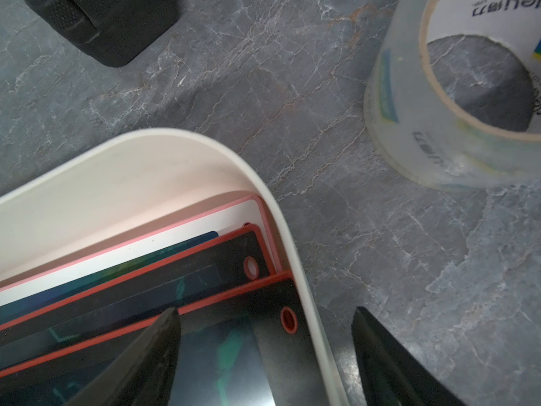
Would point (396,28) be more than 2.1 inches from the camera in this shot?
yep
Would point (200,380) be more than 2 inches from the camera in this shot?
yep
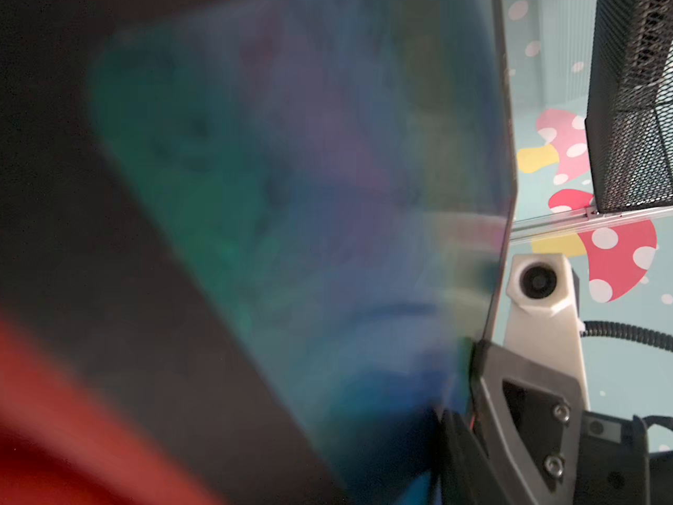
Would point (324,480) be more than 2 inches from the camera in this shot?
yep
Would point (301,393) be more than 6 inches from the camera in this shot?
nope
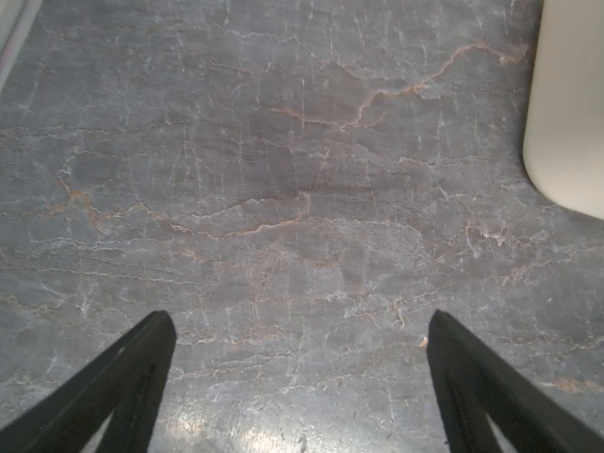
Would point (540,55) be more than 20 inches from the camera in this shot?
nope
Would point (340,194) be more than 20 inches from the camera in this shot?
nope
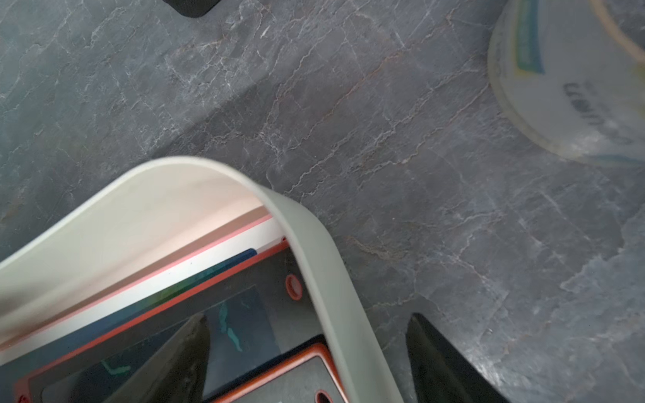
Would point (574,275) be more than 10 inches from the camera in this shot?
nope
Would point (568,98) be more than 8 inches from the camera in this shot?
nope
